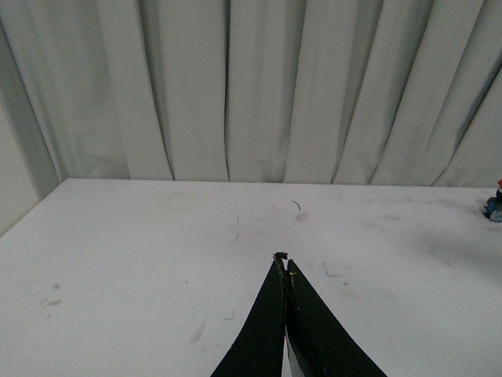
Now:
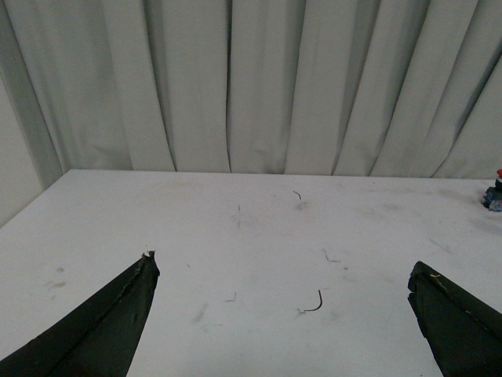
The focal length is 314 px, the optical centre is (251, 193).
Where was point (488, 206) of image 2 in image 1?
[489, 216]
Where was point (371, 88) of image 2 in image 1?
[371, 98]
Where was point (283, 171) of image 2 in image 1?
[282, 180]
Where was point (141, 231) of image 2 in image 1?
[138, 244]
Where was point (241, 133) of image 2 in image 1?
[239, 142]
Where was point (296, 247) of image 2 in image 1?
[296, 260]
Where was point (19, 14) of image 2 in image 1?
[13, 23]
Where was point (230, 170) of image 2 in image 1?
[229, 179]
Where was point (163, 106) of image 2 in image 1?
[160, 115]
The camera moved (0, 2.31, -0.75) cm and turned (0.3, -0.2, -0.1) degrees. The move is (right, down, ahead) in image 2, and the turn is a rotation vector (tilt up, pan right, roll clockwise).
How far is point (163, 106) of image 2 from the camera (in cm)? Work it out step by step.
In image 1: (160, 115)
Lens distortion: small
Corrected for the turn = (160, 115) rotated by (-0.3, 0.2, 0.1) degrees = (161, 117)
Shift in y = 117 - 106 = 11 px
Pixels from centre = 117 - 193 = -76 px
Depth = (focal length * move down - pixels from centre * move ahead) / shift = (314 * 2.31 - (-76) * (-0.75)) / 11 = (725.34 - 57) / 11 = 668.34 / 11 = 60.8 cm
